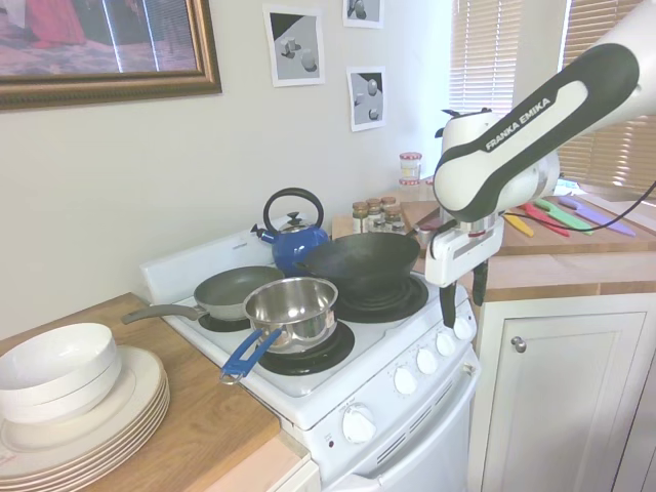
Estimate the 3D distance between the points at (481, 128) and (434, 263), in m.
0.21
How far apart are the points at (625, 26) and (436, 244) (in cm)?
33.2
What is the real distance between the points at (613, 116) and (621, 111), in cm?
0.7
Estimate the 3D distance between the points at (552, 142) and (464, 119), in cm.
19.3
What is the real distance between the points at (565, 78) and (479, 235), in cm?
29.6
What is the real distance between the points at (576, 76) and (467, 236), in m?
0.30
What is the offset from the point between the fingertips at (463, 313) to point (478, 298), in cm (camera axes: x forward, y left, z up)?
1.5, -3.2, 2.4
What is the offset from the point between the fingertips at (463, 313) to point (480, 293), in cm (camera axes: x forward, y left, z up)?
0.9, -3.3, 3.4
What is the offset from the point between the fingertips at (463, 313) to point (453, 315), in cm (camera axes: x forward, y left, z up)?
-4.7, 3.3, 0.4
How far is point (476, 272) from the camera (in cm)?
72.7
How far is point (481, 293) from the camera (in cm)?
73.2
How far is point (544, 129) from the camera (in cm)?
40.7
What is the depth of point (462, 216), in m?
0.52
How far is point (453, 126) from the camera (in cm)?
59.3
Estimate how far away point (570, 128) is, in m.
0.39
